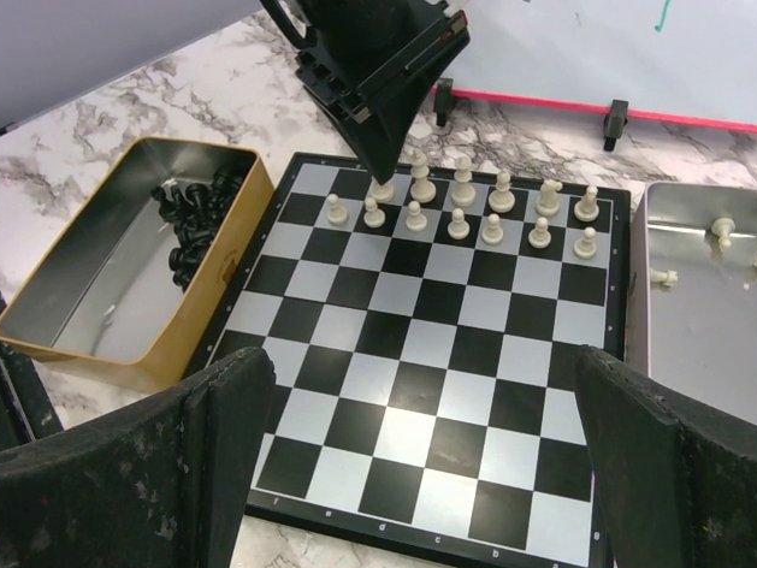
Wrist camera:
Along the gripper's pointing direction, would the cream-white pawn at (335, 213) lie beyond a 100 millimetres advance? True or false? true
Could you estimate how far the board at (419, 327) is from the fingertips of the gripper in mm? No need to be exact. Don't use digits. two hundred three millimetres
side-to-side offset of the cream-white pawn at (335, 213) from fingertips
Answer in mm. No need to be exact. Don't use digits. seventy-five millimetres to the left
